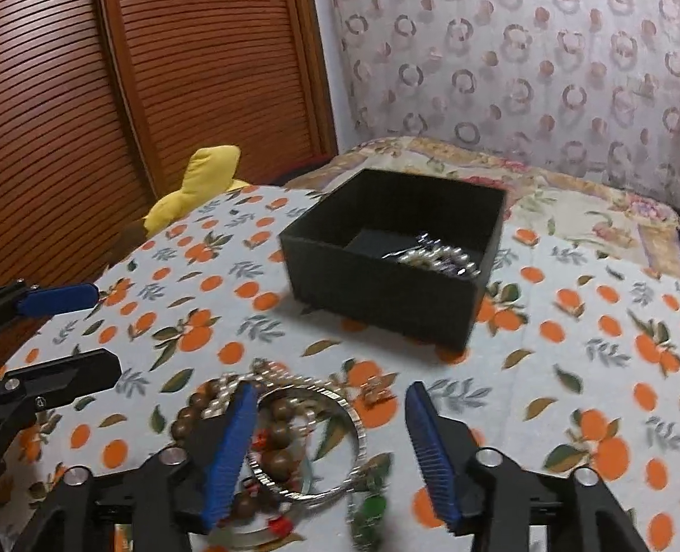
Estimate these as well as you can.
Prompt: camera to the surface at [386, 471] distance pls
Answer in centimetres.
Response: Somewhere near 14.5 centimetres.

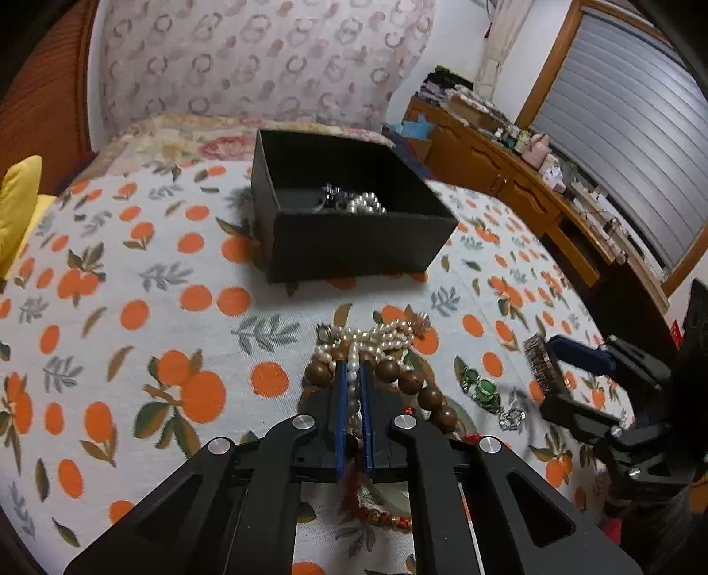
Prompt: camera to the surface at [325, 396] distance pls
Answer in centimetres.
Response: Somewhere near 9.5 centimetres.

